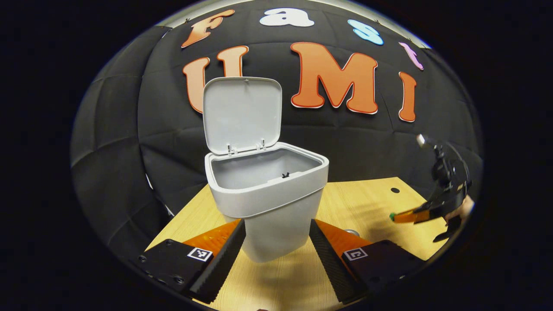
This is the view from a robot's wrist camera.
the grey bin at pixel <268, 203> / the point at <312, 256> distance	12 in
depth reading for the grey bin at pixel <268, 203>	7 in
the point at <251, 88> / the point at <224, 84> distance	3 in
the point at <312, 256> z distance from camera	12 in
